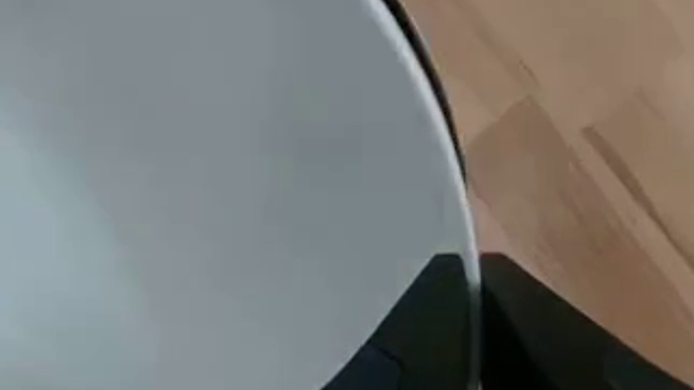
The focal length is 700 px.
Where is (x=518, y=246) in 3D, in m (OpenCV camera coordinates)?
(0.063, 0.019, 0.253)

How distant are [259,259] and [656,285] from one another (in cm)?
17.5

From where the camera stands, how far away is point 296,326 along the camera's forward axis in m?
0.133

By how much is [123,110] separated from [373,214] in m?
0.052

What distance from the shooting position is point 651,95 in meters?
0.229

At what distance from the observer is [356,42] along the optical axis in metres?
0.106

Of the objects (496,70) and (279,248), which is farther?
(496,70)

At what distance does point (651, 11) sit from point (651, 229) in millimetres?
77

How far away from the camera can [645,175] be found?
0.780 ft

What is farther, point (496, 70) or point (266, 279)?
point (496, 70)

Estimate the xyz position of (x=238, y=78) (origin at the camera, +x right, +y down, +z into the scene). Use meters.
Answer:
(-0.018, -0.020, 0.121)

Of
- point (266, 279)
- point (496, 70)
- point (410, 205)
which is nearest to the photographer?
point (410, 205)

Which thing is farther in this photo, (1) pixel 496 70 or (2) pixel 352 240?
(1) pixel 496 70

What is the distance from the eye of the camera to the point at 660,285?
24.9cm

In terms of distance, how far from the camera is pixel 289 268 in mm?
131

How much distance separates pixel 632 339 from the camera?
0.842 ft

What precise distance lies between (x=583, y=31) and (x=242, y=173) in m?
0.148

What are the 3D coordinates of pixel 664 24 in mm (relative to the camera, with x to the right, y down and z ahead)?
(106, -57, 222)

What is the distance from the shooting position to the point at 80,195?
142 mm

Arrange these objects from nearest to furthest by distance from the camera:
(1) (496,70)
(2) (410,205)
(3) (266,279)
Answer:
(2) (410,205) → (3) (266,279) → (1) (496,70)

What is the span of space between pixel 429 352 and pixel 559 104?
18.2cm

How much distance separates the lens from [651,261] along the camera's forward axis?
0.246 meters

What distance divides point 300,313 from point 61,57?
2.52 inches
